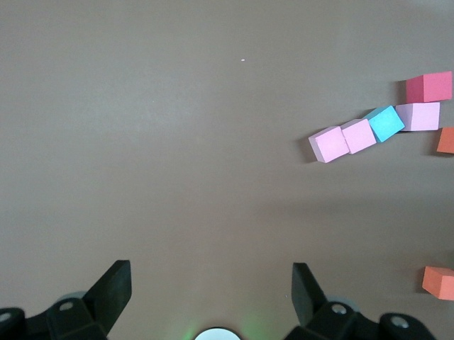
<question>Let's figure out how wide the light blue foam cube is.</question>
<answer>63 millimetres</answer>
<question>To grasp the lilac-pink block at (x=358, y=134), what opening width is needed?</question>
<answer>61 millimetres</answer>
